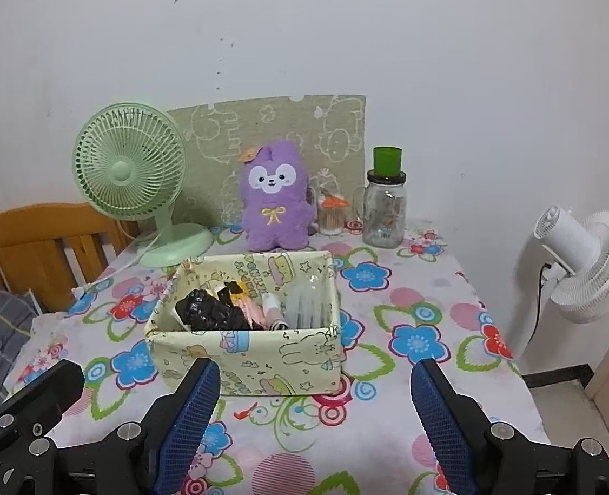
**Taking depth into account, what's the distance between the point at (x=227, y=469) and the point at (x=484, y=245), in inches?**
30.1

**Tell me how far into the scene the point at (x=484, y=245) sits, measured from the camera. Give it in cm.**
76.0

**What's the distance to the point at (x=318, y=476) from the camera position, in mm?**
250

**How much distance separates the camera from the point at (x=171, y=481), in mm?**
65

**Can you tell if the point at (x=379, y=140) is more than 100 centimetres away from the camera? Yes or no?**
no

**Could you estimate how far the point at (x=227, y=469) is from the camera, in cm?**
25.7

